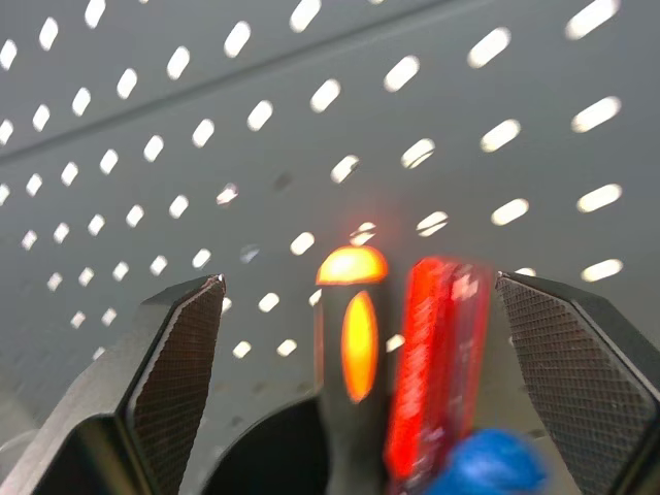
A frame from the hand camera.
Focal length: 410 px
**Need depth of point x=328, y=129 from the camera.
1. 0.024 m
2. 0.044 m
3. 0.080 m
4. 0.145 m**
4

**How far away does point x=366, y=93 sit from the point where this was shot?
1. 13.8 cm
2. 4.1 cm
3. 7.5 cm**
1

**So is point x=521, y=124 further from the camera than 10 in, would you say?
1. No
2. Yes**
1

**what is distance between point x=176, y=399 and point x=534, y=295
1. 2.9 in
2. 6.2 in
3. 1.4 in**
1

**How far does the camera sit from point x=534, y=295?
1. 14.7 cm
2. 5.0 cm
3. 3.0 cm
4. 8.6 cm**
4

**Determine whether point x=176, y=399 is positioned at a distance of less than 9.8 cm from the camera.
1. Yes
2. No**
1

